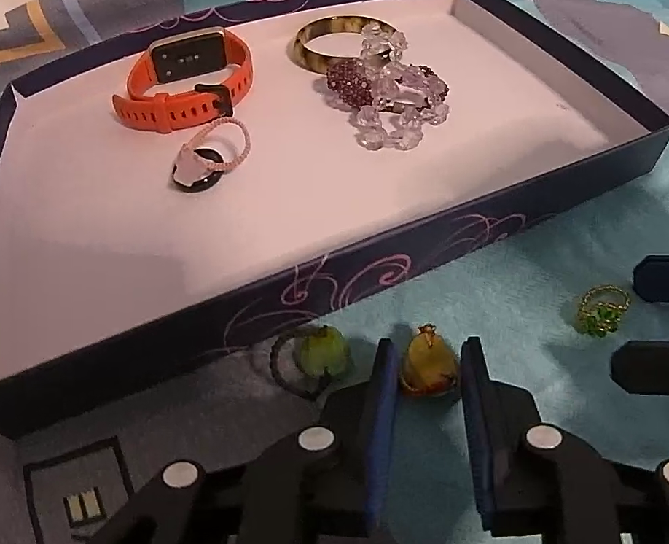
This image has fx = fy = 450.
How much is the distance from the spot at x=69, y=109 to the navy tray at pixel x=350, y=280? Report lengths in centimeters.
20.0

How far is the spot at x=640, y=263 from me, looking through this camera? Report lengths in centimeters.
13.7

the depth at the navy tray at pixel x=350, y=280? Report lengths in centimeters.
12.9

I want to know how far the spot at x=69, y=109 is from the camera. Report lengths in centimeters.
21.0

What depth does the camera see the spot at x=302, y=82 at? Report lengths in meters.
0.214

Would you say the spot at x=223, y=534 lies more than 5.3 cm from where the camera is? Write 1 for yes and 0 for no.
1

